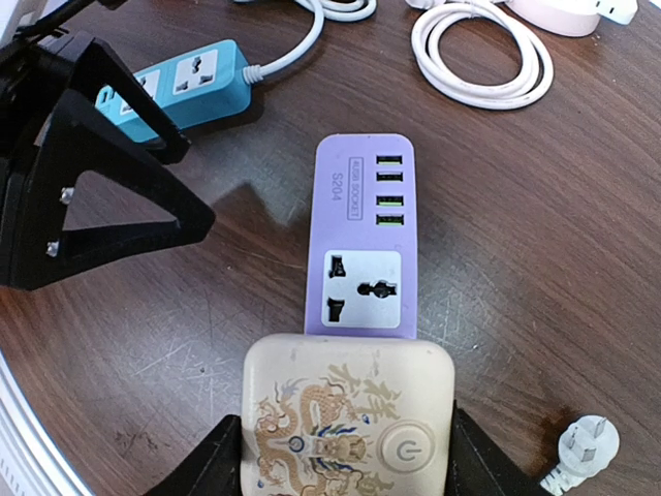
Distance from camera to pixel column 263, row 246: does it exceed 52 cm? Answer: No.
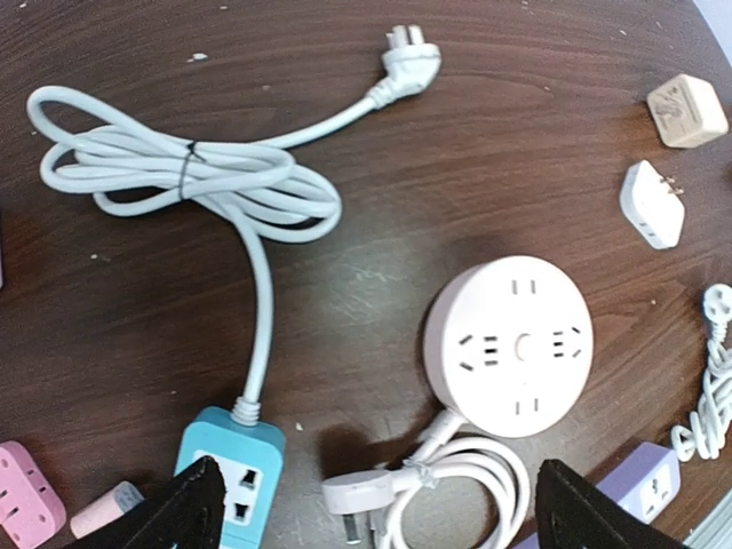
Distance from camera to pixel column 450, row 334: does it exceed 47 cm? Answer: No.
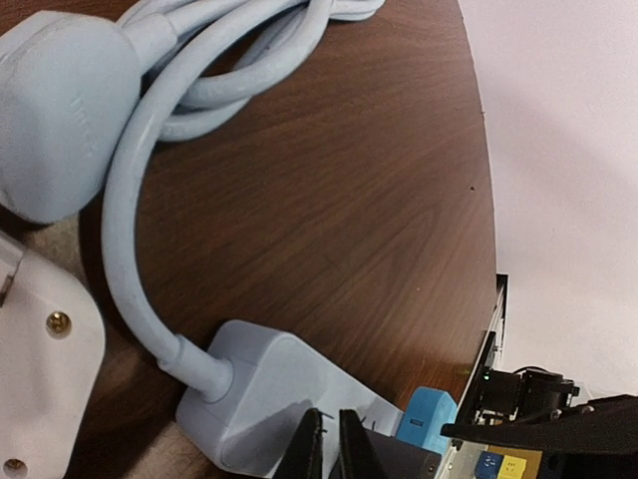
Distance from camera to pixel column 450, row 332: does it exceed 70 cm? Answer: No.
